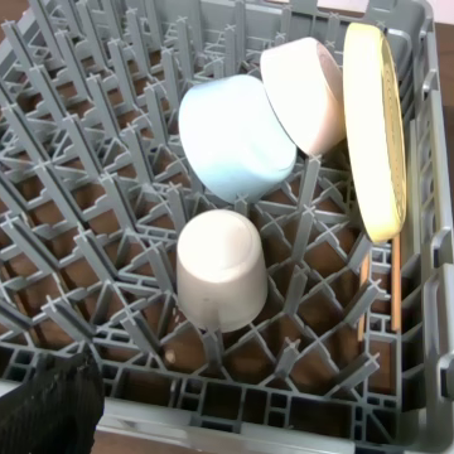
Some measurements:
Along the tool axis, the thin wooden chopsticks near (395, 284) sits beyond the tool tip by 24.3 cm.
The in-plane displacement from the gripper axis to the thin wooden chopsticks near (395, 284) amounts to 10.4 cm to the right and 13.8 cm down.
